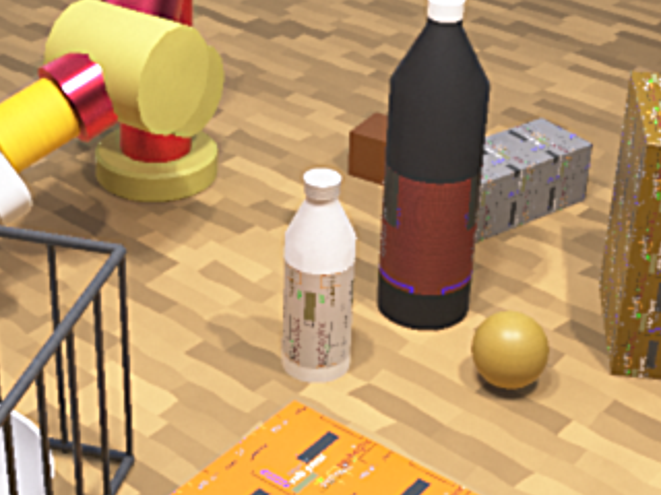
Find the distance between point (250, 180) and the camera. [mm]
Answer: ~1483 mm.
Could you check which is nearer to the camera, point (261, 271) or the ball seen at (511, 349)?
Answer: The ball seen at (511, 349).
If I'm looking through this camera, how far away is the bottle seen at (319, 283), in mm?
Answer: ~1120 mm.
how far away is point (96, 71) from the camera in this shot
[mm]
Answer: ~1167 mm.
